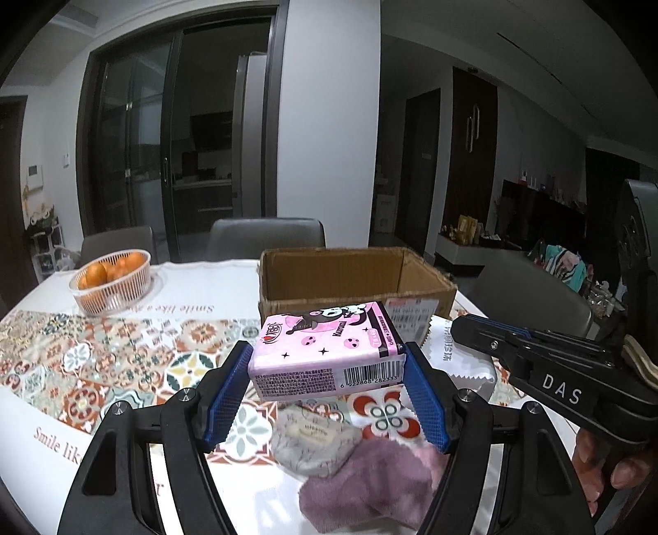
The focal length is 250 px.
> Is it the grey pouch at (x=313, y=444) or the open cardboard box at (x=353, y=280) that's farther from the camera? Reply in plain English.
the open cardboard box
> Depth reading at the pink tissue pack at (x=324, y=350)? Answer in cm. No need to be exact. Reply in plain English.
Depth: 11 cm.
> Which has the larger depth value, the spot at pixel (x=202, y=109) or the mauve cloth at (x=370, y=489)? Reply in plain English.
The spot at pixel (x=202, y=109) is farther.
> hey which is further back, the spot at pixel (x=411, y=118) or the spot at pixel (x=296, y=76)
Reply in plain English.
The more distant is the spot at pixel (x=411, y=118).
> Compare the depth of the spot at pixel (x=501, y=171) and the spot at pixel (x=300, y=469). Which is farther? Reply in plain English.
That's the spot at pixel (x=501, y=171).
